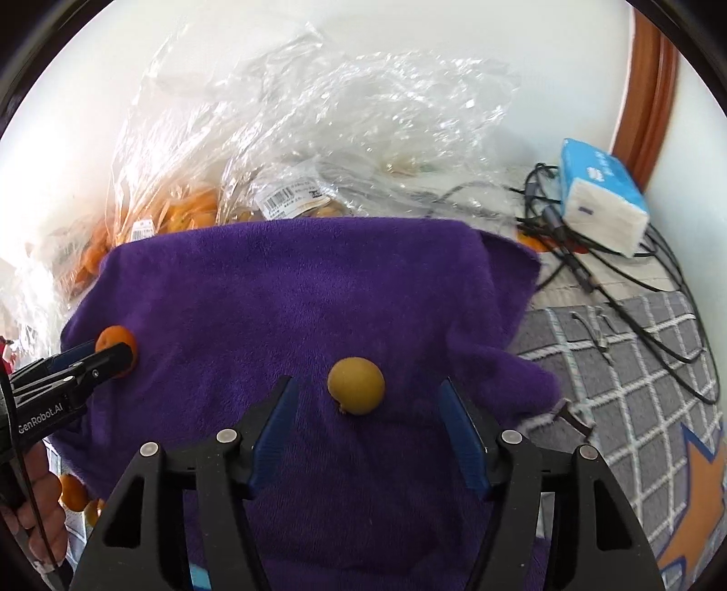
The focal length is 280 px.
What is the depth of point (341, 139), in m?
0.207
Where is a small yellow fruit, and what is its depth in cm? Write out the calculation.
Location: (357, 384)
Edges: (335, 399), (379, 370)
Span in pixels = √((379 - 335)² + (399 - 370)²) = 53 px
Real span ≈ 2.5 cm
Depth = focal length × real span / span in pixels = 280 × 2.5 / 53 = 13.2 cm
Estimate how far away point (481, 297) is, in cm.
13.4
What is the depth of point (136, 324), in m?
0.178
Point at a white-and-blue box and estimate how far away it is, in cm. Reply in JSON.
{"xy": [591, 204], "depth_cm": 17.7}
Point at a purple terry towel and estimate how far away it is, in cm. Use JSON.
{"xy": [369, 503], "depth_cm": 10.9}
